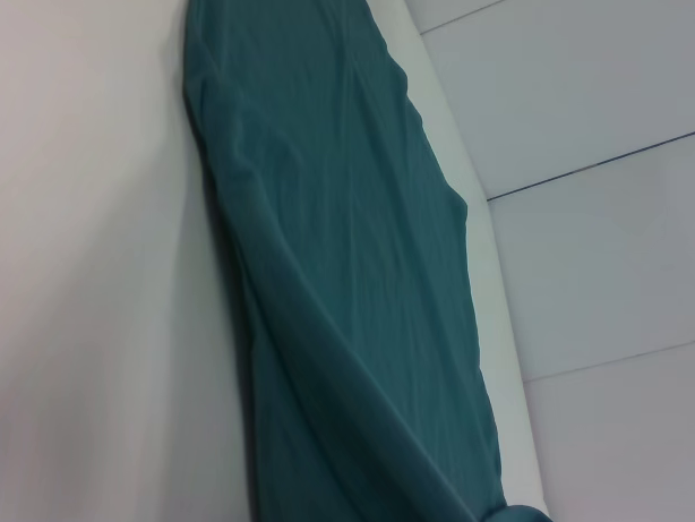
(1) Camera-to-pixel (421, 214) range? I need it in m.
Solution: 0.658 m
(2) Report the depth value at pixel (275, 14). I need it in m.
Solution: 0.415 m
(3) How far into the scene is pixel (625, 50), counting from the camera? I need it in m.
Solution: 1.034 m
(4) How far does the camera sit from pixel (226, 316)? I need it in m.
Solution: 0.261 m
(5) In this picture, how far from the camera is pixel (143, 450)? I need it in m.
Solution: 0.197 m
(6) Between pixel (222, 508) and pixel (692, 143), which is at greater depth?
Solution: Pixel (692, 143)
